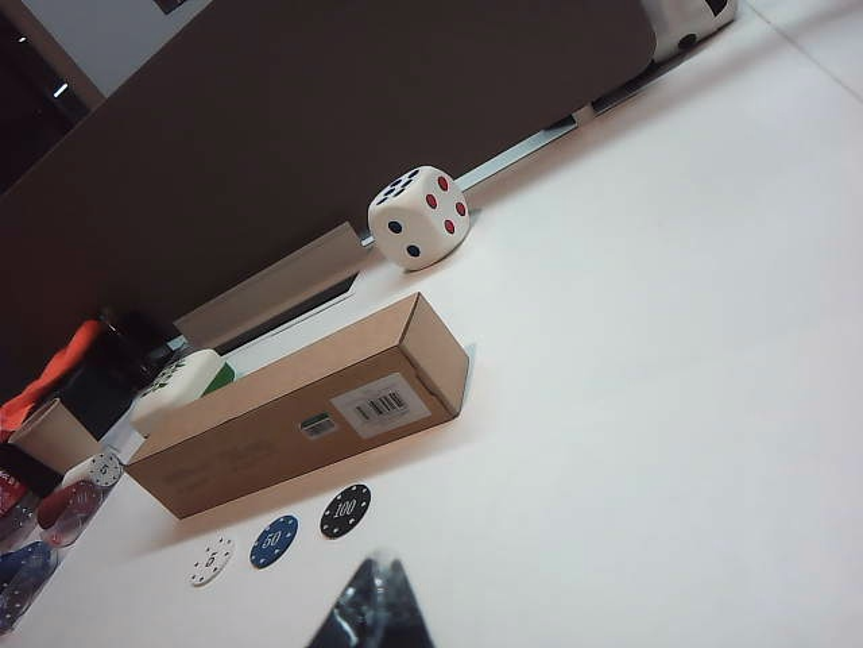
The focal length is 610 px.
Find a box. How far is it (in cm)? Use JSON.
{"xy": [379, 381], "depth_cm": 39.8}
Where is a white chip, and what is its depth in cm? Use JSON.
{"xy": [211, 563], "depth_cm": 44.1}
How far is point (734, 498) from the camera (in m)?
0.245
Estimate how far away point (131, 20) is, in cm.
246.6
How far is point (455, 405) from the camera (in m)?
0.403
